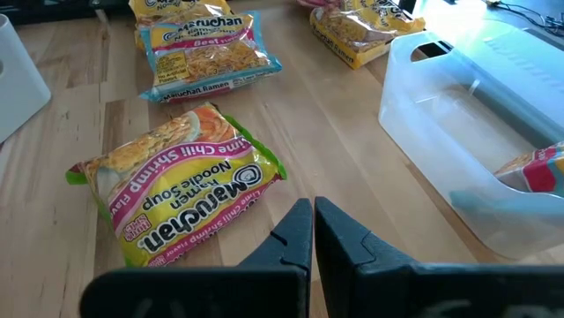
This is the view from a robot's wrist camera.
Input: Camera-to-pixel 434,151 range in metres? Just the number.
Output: 0.235
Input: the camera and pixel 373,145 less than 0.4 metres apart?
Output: yes
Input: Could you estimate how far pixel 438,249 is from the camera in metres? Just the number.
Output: 0.216
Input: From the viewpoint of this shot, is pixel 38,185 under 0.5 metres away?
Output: yes
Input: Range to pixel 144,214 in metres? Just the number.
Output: 0.196
